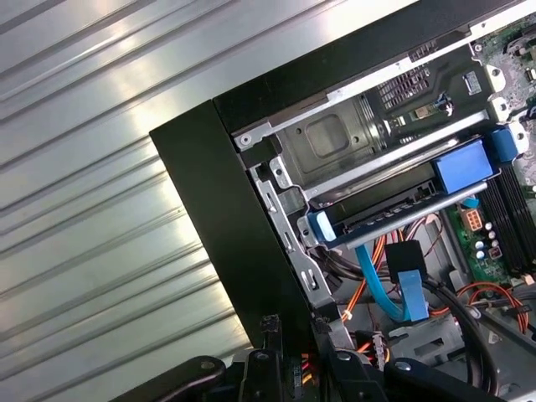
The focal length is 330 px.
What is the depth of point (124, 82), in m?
0.329
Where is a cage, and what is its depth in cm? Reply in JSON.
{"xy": [335, 146], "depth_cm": 33.0}
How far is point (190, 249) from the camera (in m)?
0.345
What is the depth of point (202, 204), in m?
0.165
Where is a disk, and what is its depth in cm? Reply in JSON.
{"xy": [390, 203], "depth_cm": 18.4}
